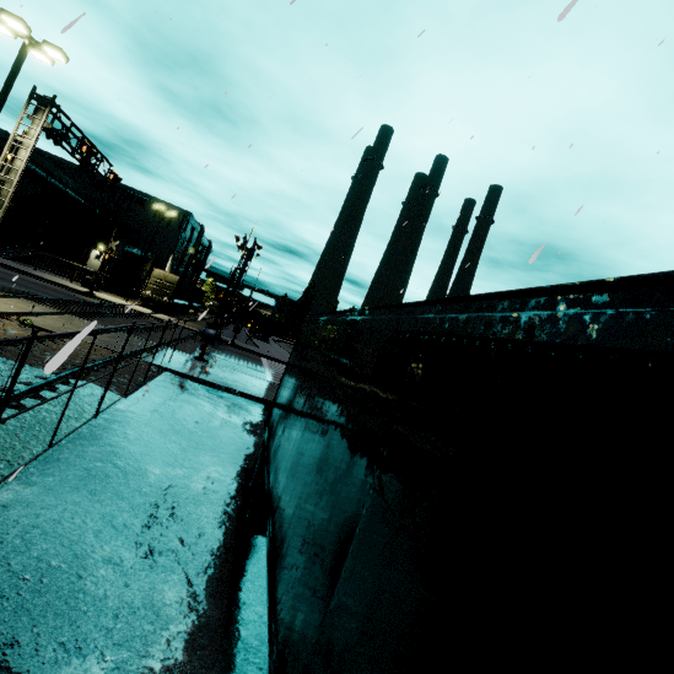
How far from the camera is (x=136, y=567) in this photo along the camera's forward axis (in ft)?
17.3

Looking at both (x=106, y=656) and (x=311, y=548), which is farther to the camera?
(x=106, y=656)

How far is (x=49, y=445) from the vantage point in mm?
6545

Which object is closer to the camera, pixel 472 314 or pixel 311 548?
pixel 472 314

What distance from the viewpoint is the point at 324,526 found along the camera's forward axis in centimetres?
295

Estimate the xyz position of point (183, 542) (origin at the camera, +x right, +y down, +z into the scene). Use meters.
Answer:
(-2.29, 3.07, 6.12)

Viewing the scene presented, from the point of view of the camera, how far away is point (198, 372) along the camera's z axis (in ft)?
55.6

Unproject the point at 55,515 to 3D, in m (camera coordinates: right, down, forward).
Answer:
(-3.54, 2.24, 5.20)

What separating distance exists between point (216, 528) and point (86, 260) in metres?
53.5

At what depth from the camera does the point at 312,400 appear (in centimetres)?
509

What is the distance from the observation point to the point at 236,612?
5109 millimetres

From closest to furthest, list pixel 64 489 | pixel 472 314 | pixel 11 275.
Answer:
pixel 472 314 < pixel 64 489 < pixel 11 275

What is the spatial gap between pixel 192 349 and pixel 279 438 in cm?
2002

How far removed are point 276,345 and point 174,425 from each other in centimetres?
5016

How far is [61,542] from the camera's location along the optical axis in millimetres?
4879

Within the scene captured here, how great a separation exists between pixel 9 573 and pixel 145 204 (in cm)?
7207

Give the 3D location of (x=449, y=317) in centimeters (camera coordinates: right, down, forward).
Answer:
(63, -11, 214)

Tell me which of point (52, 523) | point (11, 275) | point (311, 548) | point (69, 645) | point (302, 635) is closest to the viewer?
point (302, 635)

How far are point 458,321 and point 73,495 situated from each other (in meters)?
6.11

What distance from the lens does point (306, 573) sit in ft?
9.71

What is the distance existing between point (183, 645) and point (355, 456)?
3371mm

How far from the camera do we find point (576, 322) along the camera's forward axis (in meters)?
1.26

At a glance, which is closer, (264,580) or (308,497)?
(308,497)
